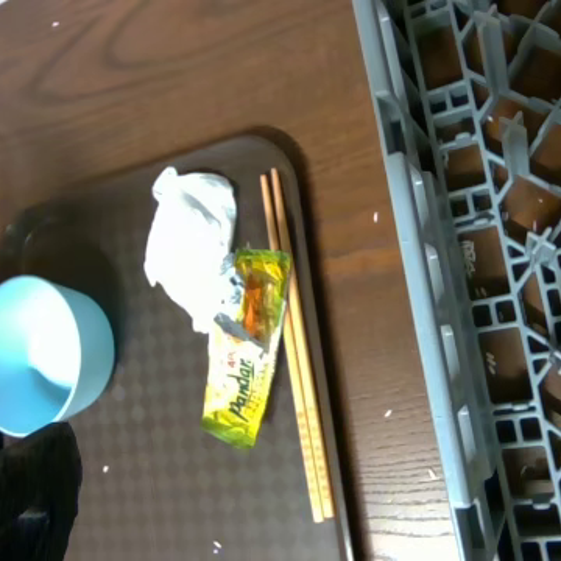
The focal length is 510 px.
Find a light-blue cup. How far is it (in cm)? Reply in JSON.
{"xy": [42, 335], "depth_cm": 42.4}
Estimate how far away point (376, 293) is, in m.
0.336
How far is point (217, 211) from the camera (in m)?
0.365
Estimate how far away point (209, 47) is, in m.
0.398
